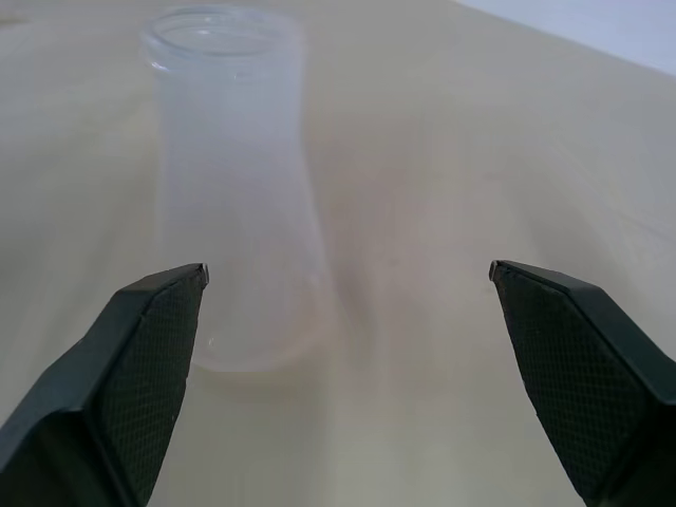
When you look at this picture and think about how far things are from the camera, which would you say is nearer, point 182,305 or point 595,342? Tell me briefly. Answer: That would be point 595,342.
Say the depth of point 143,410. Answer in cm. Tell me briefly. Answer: Point 143,410 sits about 6.6 cm away.
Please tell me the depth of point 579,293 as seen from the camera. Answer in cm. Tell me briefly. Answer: 7.2 cm or so.
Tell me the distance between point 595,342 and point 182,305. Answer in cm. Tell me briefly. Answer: About 7.5 cm, straight-line.
